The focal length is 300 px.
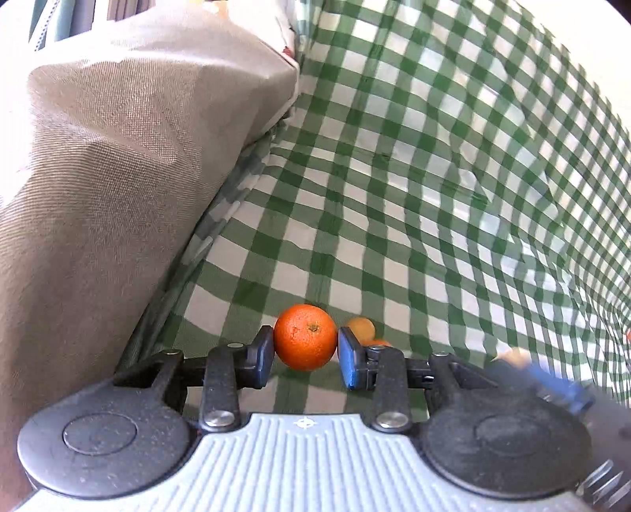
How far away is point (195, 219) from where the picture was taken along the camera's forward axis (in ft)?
0.688

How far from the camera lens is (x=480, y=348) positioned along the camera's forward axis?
0.304m

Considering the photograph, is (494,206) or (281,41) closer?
(281,41)

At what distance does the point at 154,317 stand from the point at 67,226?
0.369ft

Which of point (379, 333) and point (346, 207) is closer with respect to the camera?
point (379, 333)

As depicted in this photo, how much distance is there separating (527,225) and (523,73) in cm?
29.7

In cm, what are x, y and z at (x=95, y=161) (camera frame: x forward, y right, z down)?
(9.2, -8.7, -4.2)

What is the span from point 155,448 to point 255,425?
0.024 meters

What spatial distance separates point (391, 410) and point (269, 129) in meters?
0.372

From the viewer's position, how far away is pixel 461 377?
0.259 ft

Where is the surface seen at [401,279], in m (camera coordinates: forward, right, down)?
(0.323, 0.107, 0.020)

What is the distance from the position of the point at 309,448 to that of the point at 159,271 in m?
0.149

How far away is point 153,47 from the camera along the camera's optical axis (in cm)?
14.0

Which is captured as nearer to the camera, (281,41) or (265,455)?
(265,455)

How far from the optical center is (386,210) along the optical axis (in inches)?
15.39

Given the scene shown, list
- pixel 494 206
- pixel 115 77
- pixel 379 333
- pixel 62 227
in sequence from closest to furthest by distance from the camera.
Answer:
pixel 62 227
pixel 115 77
pixel 379 333
pixel 494 206

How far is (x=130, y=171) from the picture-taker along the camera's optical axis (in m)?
0.113

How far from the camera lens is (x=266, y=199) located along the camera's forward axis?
0.315 m

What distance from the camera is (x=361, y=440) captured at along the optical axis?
0.055 meters

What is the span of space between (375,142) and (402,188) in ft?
0.281

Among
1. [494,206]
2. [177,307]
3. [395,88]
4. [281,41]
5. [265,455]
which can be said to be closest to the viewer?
[265,455]

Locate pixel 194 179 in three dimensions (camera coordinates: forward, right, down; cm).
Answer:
(16.6, -7.0, -5.1)

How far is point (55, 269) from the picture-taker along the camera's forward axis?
8.1 centimetres
